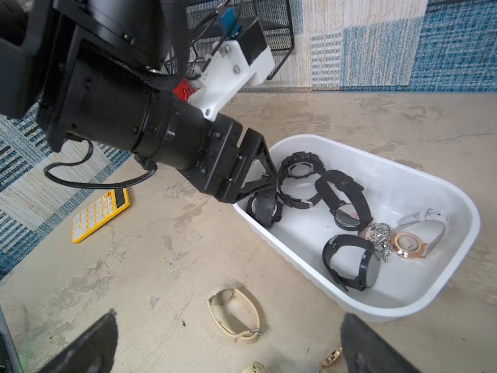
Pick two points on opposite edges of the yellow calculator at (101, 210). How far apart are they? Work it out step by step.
Physical size ~ 14.5 cm
Endpoints: (71, 233), (127, 192)
Size in pixels = sqrt((127 - 71)**2 + (233 - 192)**2) = 69 px
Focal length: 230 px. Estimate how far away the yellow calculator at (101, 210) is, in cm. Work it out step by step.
Distance = focal length * physical size / size in pixels = 230 * 14.5 / 69 = 48.3 cm
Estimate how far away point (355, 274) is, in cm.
27.2
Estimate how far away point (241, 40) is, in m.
0.198
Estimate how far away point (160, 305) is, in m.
0.332
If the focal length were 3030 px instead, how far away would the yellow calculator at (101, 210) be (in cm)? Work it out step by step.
Distance = focal length * physical size / size in pixels = 3030 * 14.5 / 69 = 636.7 cm
